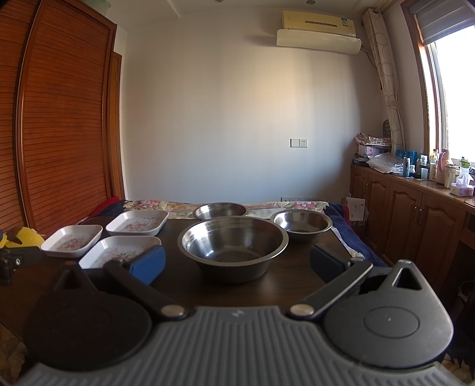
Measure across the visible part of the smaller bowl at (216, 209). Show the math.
Real size ≈ 12.7 cm
Edge pixels: (193, 213), (246, 207)
Apparent size = √((246 - 193)² + (213 - 207)²) = 53 px
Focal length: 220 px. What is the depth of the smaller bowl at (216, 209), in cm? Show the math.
Depth = focal length × real size / apparent size = 220 × 12.7 / 53 = 52.7 cm
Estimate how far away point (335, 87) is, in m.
1.938
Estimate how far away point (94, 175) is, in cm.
116.5
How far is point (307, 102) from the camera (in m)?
2.008
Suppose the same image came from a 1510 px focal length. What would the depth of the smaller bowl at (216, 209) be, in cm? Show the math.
Depth = focal length × real size / apparent size = 1510 × 12.7 / 53 = 361.8 cm
